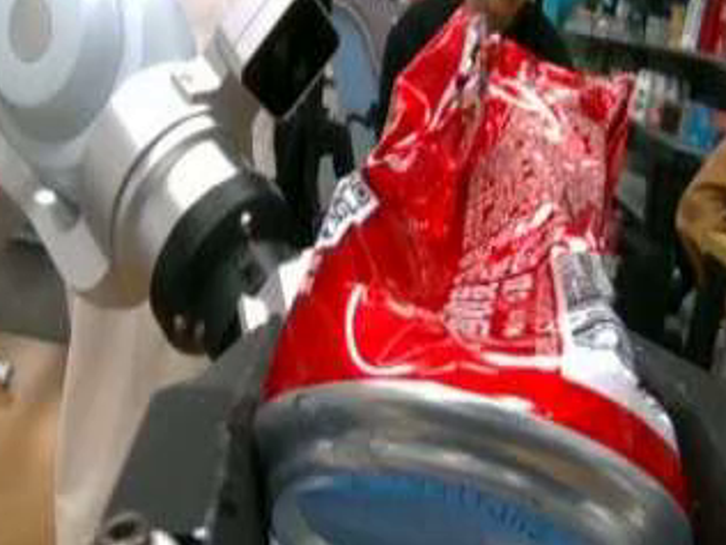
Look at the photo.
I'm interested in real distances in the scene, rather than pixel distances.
* **range pixel (166,279) to pixel (14,385):** 2.37 m
* **farther target (pixel (10,472), pixel (166,279)):** pixel (10,472)
* **range pixel (136,228) to pixel (207,164):** 0.04 m
* **pixel (711,221) depth value:** 1.71 m
